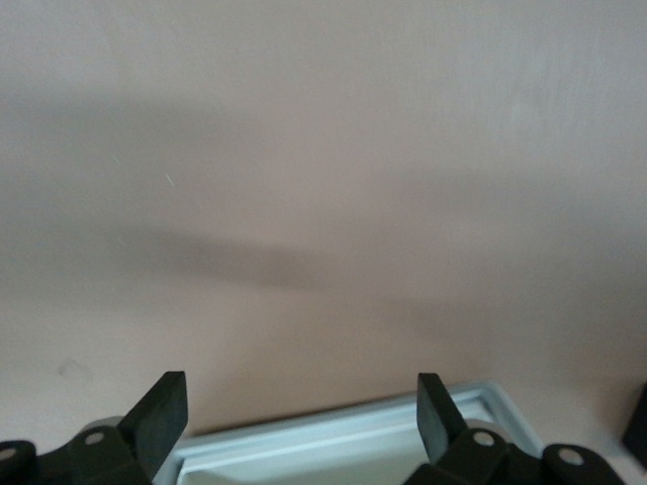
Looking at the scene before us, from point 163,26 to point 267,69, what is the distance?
0.210 ft

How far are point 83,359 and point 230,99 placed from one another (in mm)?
234

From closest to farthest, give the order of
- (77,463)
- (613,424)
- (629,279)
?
(77,463) < (629,279) < (613,424)

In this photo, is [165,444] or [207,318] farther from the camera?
[207,318]

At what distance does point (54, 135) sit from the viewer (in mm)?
247

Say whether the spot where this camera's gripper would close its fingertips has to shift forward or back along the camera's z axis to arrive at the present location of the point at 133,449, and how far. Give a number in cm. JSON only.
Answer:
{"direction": "back", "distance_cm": 5.4}

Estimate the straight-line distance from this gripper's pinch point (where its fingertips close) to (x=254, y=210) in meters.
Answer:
0.141

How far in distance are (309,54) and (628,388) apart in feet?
1.217

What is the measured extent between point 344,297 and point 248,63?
17.1 centimetres

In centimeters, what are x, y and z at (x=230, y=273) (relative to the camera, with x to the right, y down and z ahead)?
(-6.9, 1.9, 28.5)

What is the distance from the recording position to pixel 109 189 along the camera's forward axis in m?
0.260

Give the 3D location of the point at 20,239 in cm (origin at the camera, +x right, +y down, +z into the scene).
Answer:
(-21.4, -0.5, 27.2)

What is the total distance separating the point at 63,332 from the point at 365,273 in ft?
0.774

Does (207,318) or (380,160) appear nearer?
(380,160)

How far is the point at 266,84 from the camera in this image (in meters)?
0.240

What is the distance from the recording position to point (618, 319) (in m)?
0.307

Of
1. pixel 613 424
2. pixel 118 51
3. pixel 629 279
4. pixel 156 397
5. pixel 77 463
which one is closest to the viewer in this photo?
pixel 77 463

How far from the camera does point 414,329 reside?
0.306 meters

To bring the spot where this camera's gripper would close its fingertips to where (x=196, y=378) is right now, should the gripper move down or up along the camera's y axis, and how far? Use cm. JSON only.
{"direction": "down", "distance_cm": 4.5}

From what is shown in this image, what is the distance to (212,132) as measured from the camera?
0.249 m

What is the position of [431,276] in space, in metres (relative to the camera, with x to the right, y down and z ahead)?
(0.077, 0.022, 0.290)

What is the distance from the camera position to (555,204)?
27.2 centimetres

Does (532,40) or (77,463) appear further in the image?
(532,40)

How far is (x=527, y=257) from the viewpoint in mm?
286

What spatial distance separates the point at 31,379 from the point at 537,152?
1.370 ft

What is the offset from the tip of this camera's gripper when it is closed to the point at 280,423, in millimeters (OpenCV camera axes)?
(-28, 86, 162)

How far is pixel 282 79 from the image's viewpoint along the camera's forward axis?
0.784 ft
